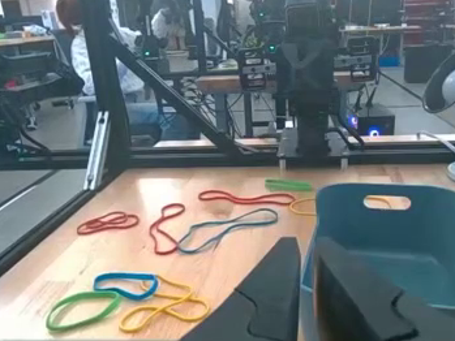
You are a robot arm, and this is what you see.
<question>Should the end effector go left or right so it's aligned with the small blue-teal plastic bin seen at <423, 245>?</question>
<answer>right</answer>
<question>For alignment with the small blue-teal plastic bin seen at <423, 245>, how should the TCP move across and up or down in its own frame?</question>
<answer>right: 154 mm; down: 144 mm</answer>
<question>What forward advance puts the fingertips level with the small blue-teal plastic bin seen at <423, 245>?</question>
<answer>~299 mm</answer>
